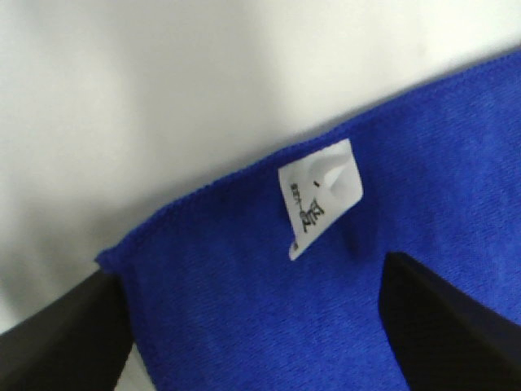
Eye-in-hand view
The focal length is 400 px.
how far is the towel located at (424, 164) off the gripper centerline, left or right? No need to be exact. Reply in plain English. -> 57 mm right.
wrist cam says up or down from the gripper axis for the towel located at (424, 164)? Reply in plain English. -> Up, in the image.
How far in the gripper's pointing direction does the towel located at (424, 164) lie beyond the fingertips? No need to be exact. Reply in plain English. -> 29 mm in the pointing direction.
